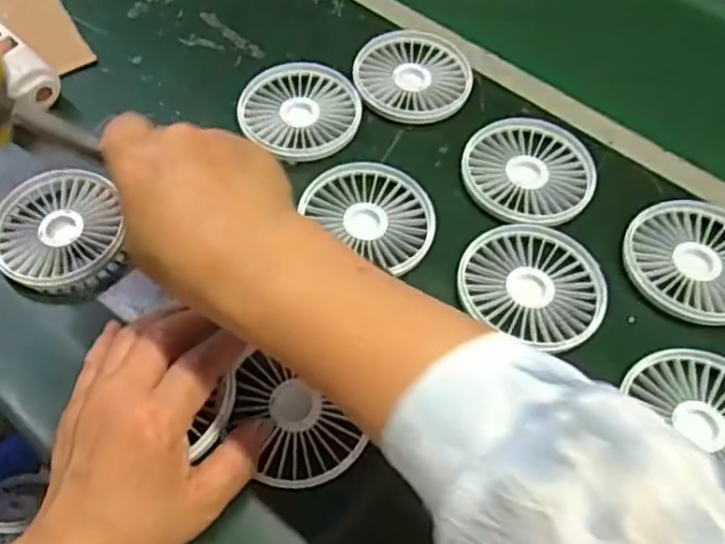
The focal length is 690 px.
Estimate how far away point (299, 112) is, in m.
0.51
